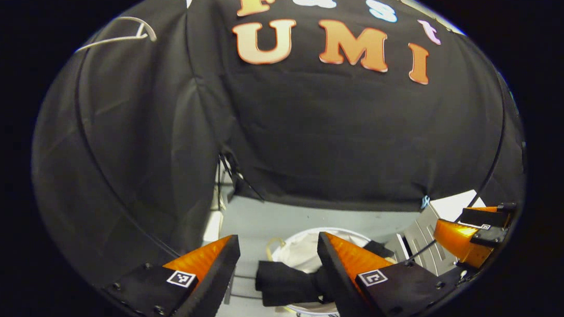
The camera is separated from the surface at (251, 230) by 94 centimetres.
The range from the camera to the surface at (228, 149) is 98 centimetres.
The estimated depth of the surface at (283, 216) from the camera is 109 centimetres.
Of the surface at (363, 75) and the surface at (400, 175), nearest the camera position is the surface at (363, 75).
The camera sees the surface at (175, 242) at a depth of 60 centimetres.
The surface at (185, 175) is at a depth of 73 centimetres.
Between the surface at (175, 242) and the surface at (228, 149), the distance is 68 centimetres.
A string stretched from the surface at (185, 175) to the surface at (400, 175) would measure 131 centimetres.
